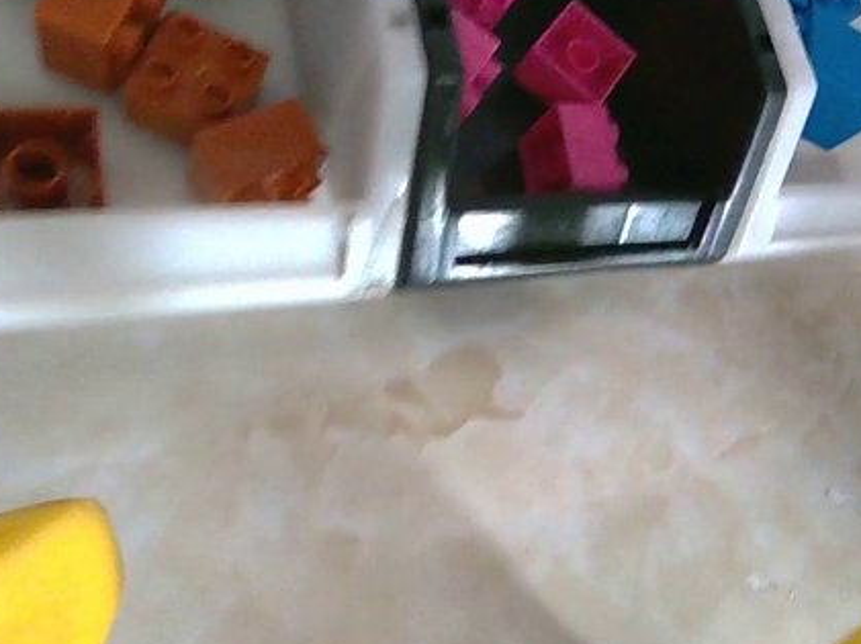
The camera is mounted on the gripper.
**Question:** To check whether a tray fits between them, you run a ruler from the pink brick located at (569, 150) toward the blue brick located at (855, 64). Which way in the picture does it point, right or left?
**Answer:** Right

**Question:** Which side of the blue brick located at (855, 64), left or right as the camera sees it, would you poke so that it slides closer to the pink brick located at (569, 150)?
**Answer:** Right

